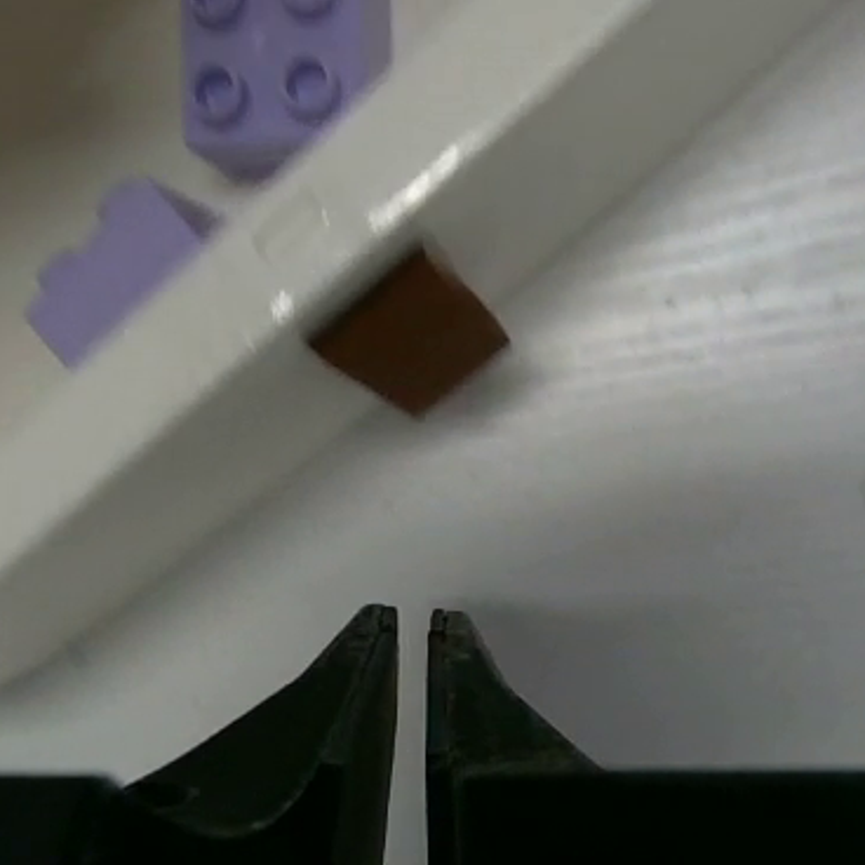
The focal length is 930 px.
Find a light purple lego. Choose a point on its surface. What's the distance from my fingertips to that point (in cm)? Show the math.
Where the fingertips would meet: at (412, 630), depth ≈ 14.9 cm
Light purple lego: at (151, 229), depth ≈ 14.9 cm
Forward = object depth - fingertip depth = 14.9 - 14.9 = 0.0 cm
Right of the fingertips ≈ -4.2 cm
Down from the fingertips ≈ -6.5 cm
Total distance = √(forward² + right² + down²) = √(0.0² + (-4.2)² + (-6.5)²) = 7.7 cm
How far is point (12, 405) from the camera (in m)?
0.196
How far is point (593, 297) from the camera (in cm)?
17.3
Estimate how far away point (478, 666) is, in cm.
11.4
